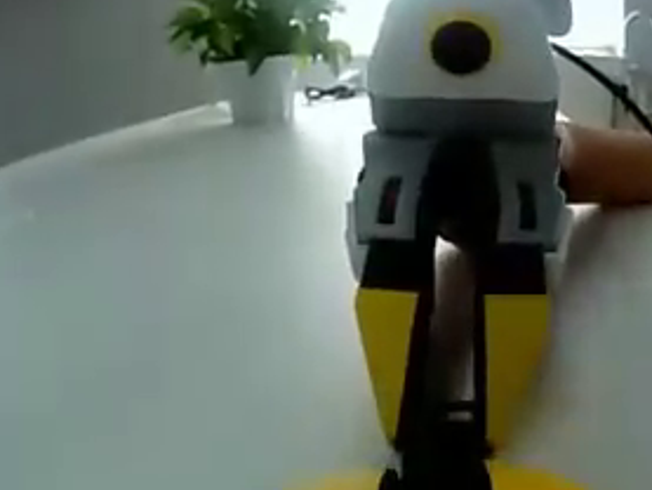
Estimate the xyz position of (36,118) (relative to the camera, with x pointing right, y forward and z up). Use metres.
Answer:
(-2.081, 3.020, 0.848)

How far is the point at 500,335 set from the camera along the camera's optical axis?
0.144 metres

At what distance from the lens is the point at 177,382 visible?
191 mm

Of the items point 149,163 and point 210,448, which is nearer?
point 210,448

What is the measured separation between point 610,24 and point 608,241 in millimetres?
2280

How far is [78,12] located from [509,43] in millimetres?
3281

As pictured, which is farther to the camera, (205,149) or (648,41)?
(648,41)

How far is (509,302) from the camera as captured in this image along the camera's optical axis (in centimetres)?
15.0

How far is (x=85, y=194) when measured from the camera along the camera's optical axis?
1.756 ft

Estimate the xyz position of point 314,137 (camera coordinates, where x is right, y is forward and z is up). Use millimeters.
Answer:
(-19, 710, 153)

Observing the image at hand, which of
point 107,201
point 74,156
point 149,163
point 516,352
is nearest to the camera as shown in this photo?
point 516,352

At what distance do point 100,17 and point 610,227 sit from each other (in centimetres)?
312.3

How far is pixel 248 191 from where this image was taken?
455mm

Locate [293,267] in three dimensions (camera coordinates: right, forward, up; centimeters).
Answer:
(-1.9, 28.5, -1.3)

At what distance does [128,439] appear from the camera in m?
0.160

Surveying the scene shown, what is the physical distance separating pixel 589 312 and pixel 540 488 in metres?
0.138

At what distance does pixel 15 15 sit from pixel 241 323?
3.782 metres

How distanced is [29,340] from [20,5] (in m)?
3.686

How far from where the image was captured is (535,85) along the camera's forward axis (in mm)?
171

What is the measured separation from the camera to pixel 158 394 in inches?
7.28

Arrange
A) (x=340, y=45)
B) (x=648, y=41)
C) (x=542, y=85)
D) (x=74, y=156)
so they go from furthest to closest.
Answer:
1. (x=648, y=41)
2. (x=340, y=45)
3. (x=74, y=156)
4. (x=542, y=85)

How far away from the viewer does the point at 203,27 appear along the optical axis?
0.947 meters

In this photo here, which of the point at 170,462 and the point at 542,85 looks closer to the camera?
the point at 170,462
